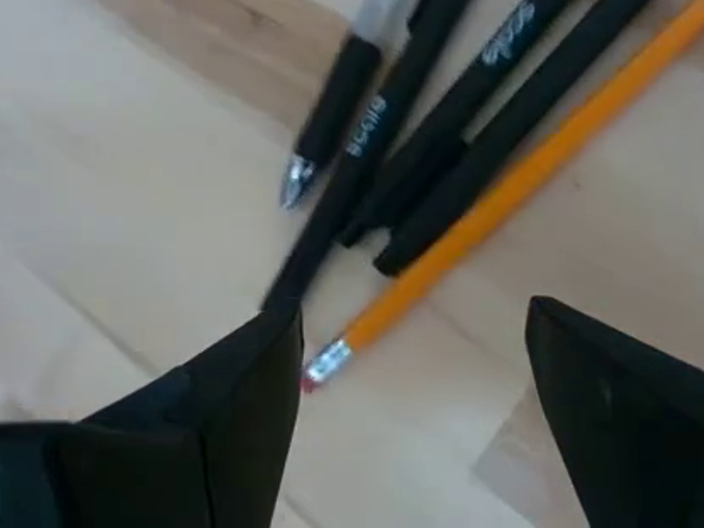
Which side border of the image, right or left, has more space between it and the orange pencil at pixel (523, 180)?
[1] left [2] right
1
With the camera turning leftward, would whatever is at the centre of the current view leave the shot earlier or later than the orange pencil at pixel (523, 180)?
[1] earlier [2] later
2
